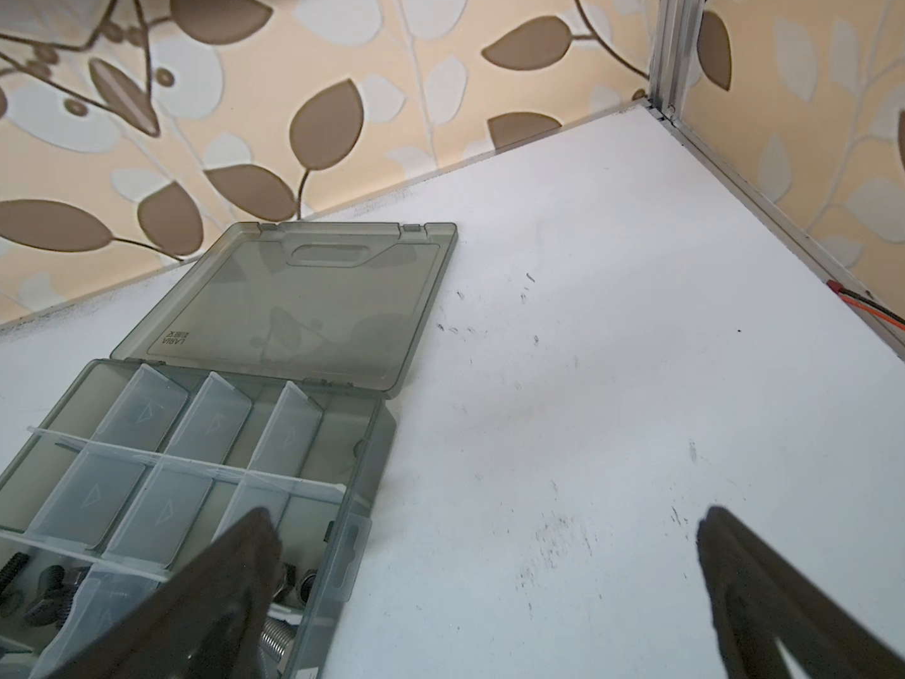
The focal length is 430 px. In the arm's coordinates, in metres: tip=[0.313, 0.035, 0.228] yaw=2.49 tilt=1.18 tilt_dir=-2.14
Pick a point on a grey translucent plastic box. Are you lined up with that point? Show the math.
Grey translucent plastic box: at (231, 414)
Spot straight below the gripper: (549, 623)
Gap right in the picture ≈ -0.254 m
Gap up in the picture ≈ 0.137 m
Picture right, in the arm's axes = (cos(yaw), sin(yaw)) = (cos(2.49), sin(2.49)) = (-0.795, 0.606)
Picture up, in the arm's axes = (-sin(yaw), cos(yaw)) = (-0.606, -0.795)
Move = gap right × picture right + gap up × picture up = -0.254 × (-0.795, 0.606) + 0.137 × (-0.606, -0.795) = (0.119, -0.263) m
Goal = tip + move = (0.313, 0.035) + (0.119, -0.263) = (0.432, -0.228) m
Distance to move = √(0.119² + (-0.263)²) = 0.289 m
Lined up (within 0.02 m)? 0.289 ≥ 0.02, so no
